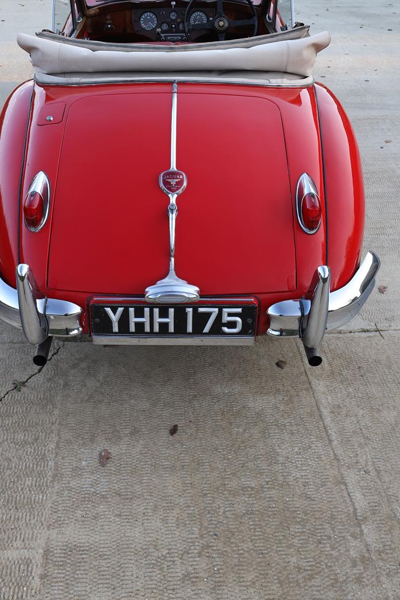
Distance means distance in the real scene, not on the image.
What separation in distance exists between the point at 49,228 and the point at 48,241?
5cm

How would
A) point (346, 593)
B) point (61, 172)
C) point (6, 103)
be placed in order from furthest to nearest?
point (6, 103)
point (61, 172)
point (346, 593)

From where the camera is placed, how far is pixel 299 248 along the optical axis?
216cm

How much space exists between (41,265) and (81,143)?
0.57 metres

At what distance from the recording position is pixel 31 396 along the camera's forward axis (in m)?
2.51

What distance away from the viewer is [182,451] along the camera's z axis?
2297 millimetres

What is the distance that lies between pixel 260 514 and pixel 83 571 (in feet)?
2.12

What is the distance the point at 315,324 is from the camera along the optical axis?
210 centimetres

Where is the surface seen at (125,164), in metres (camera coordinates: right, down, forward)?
(-0.30, -0.55, 2.22)

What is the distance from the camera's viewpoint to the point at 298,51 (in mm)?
2524

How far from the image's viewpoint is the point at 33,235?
2.16 meters

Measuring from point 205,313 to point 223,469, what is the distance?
2.08 feet

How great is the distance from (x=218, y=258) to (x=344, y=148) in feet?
2.76

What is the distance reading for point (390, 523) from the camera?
2.08 meters

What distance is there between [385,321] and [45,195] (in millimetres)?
1853

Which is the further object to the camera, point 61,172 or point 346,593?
point 61,172

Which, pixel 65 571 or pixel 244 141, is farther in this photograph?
pixel 244 141

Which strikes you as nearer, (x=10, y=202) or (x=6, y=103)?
(x=10, y=202)

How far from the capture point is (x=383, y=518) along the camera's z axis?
6.86 ft

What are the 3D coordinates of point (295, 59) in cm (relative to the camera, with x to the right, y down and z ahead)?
(44, -112, 255)

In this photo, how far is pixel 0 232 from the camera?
7.46 feet

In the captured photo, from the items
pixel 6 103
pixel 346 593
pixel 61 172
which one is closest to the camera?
pixel 346 593

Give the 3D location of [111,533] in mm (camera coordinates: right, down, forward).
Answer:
(-312, 815, 2007)
